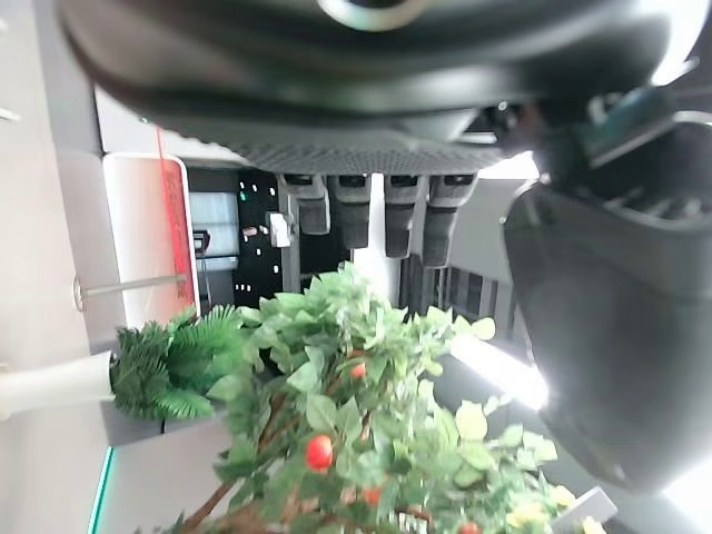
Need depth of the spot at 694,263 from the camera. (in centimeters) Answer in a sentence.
From the lens, the spot at 694,263 is about 6.1 cm away.
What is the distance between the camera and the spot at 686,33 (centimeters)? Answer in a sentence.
Looking through the camera, the spot at 686,33 is about 4.9 cm away.
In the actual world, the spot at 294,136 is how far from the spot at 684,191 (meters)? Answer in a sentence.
From the spot at 294,136 to the spot at 684,191 it is 0.069 m.
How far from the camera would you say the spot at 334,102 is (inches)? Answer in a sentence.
The spot at 334,102 sits 2.1 in from the camera.
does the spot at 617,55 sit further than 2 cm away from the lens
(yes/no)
yes
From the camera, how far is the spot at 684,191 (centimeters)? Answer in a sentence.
From the lens, the spot at 684,191 is about 5.8 cm away.
